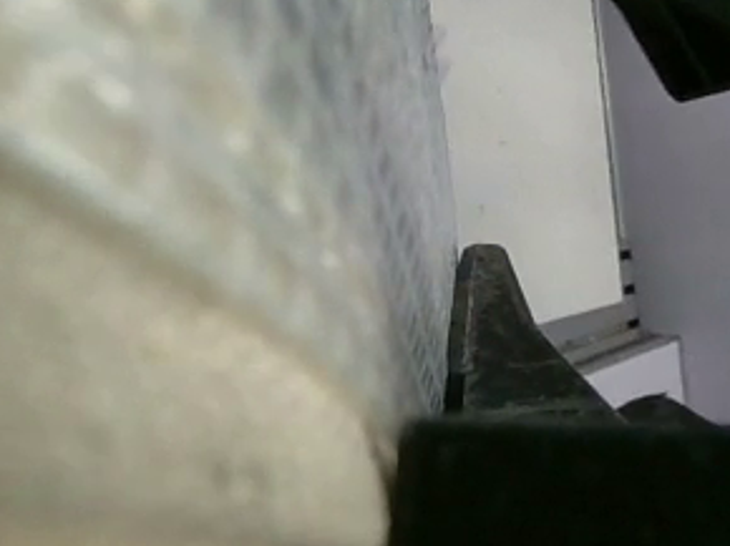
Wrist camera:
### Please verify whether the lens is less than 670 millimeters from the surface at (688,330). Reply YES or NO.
NO

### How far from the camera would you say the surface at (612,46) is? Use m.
0.844 meters

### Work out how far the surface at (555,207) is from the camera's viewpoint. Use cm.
71.7 centimeters

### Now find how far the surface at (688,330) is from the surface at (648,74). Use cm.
22.6 centimeters

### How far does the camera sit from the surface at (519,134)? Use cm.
68.6 centimeters

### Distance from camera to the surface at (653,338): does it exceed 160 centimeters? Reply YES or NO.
NO

